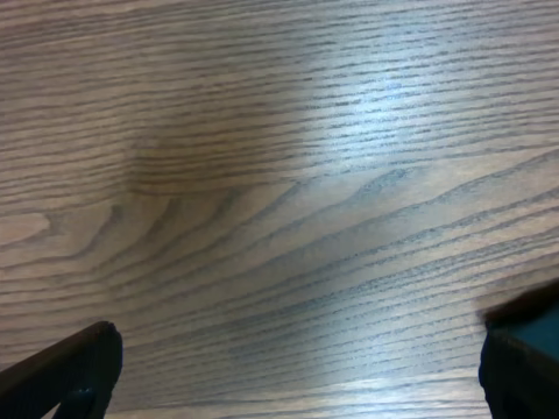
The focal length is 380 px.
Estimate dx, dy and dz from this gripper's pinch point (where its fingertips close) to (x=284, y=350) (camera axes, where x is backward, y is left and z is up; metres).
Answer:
(-0.118, 0.002, -0.046)

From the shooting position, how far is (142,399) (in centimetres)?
22.5

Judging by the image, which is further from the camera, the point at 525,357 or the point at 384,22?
the point at 384,22

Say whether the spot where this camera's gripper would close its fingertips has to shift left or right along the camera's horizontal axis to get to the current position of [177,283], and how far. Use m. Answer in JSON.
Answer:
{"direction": "left", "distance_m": 0.060}

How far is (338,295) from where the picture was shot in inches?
8.02

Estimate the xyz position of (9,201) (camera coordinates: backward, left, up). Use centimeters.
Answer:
(-20.4, 13.9, 0.4)

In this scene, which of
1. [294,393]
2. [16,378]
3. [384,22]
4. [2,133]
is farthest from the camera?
[294,393]

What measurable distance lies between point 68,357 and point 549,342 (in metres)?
0.231

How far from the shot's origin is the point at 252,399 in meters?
0.221

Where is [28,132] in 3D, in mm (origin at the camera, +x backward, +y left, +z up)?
(-195, 124, 39)

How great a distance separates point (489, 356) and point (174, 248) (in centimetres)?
15.8

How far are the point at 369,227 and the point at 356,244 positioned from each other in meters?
0.011

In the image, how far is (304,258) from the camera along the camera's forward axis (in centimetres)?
20.1

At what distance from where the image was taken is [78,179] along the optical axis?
0.199 m

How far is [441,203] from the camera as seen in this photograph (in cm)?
19.0

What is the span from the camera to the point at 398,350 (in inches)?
8.22

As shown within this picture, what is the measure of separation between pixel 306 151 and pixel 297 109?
0.021 meters

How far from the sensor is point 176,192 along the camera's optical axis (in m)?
0.197

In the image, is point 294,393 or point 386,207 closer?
point 386,207

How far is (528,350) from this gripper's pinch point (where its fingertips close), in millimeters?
51

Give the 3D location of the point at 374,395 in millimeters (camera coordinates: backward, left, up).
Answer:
(-215, -55, -108)

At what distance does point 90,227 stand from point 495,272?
21.7cm

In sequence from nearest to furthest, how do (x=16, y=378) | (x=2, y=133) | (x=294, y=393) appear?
(x=16, y=378), (x=2, y=133), (x=294, y=393)

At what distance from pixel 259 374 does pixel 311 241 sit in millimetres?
84

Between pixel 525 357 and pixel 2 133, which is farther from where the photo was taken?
pixel 2 133

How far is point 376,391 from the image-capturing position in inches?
8.46

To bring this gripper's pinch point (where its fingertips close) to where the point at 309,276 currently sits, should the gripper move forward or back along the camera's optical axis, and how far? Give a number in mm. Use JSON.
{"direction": "forward", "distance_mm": 108}
